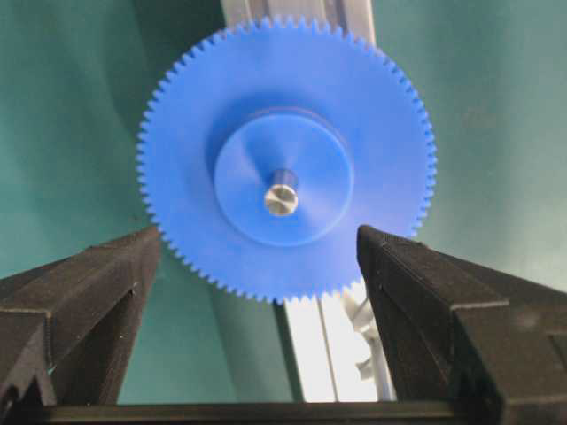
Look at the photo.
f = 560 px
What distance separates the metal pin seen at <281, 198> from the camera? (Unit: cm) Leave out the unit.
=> 20.5
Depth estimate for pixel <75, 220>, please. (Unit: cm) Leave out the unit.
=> 29.4
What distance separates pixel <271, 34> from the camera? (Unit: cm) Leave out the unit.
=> 19.7
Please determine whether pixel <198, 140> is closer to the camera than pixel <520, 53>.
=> Yes
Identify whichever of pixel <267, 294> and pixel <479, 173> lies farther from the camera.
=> pixel <479, 173>
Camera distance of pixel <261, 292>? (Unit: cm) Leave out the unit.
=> 23.8
